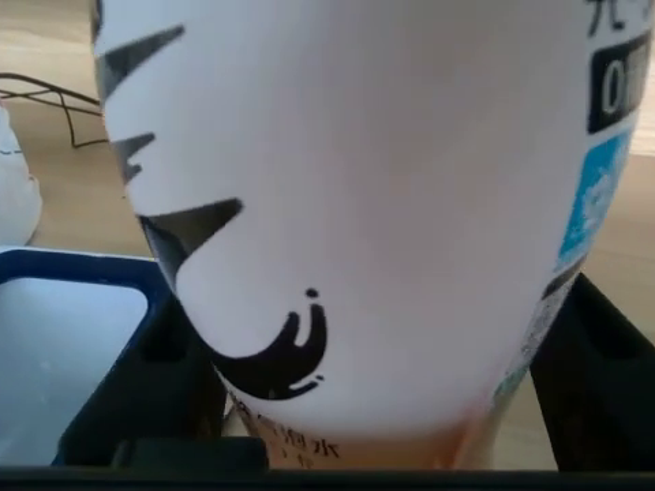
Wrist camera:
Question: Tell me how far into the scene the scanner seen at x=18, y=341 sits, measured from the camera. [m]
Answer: Somewhere near 0.147 m.

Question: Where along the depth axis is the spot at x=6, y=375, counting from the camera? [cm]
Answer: It's about 14.0 cm away.

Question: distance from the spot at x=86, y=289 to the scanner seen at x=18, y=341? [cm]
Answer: It's about 2.5 cm.

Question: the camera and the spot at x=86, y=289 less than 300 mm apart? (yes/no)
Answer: Yes.

